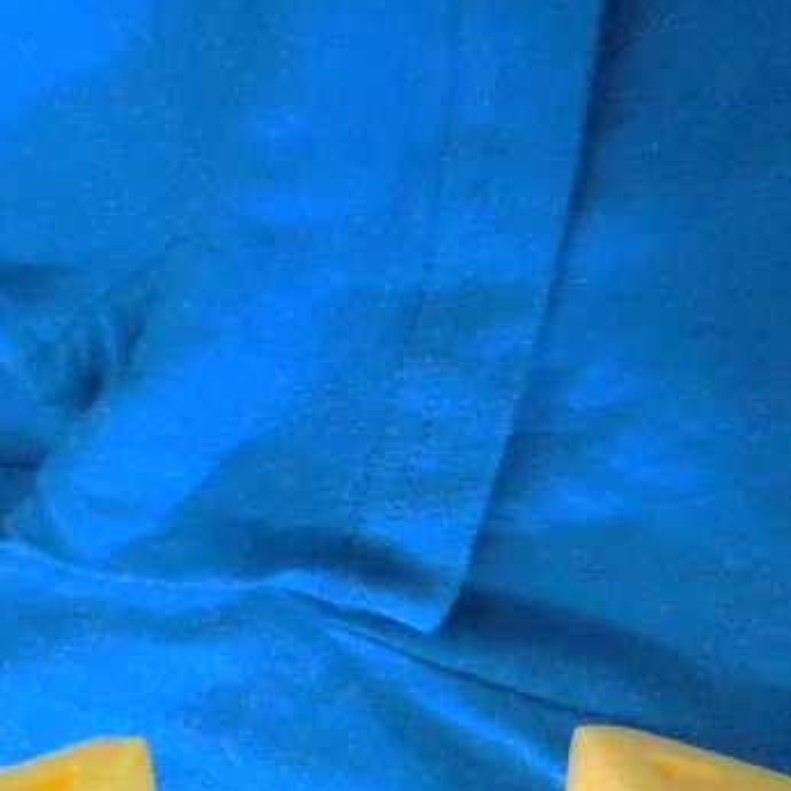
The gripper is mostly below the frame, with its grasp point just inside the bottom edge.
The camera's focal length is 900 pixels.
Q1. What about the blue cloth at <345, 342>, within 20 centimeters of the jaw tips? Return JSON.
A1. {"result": true}

